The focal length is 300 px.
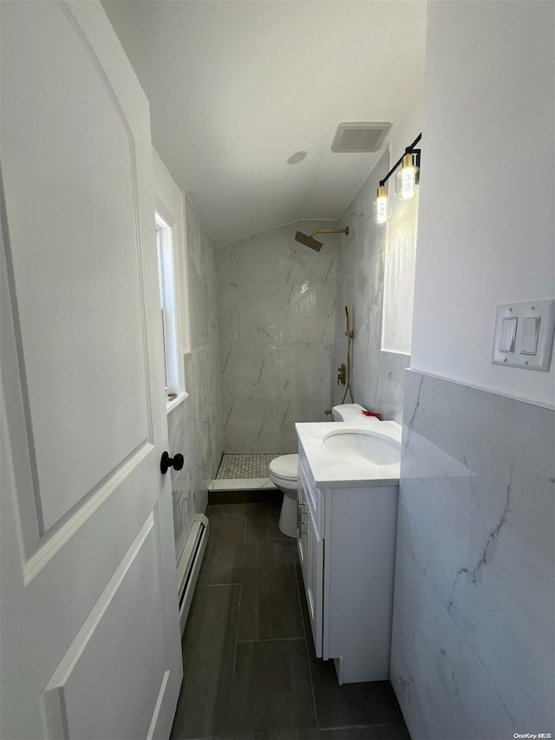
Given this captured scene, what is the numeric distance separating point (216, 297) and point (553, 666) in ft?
9.37

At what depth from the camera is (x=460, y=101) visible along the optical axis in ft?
2.35

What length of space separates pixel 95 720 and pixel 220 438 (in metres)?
2.43

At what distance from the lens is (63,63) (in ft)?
1.62

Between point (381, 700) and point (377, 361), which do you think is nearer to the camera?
point (381, 700)

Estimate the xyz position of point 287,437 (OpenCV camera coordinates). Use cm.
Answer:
(11, 72, 316)

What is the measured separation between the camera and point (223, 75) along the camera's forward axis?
3.45 feet

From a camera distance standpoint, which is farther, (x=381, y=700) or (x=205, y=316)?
(x=205, y=316)

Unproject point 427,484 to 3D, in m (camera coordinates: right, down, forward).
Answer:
(0.44, 0.34, 0.87)

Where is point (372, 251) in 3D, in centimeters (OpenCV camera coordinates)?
(62, -78, 195)

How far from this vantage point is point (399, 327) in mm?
1583

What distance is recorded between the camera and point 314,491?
117 centimetres

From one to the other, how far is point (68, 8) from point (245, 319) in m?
2.52

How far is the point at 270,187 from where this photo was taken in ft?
6.47

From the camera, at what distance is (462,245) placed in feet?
2.36

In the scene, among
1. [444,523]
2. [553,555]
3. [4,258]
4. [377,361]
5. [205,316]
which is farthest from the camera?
[205,316]

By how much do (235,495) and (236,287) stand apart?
1.92 meters

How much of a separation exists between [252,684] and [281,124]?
237 centimetres

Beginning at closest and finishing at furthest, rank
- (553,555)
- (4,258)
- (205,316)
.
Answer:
(4,258) < (553,555) < (205,316)

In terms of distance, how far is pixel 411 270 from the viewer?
4.69 ft

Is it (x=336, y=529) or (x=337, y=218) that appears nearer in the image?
(x=336, y=529)

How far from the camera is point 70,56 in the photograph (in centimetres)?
51

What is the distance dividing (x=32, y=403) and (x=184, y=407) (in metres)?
1.26
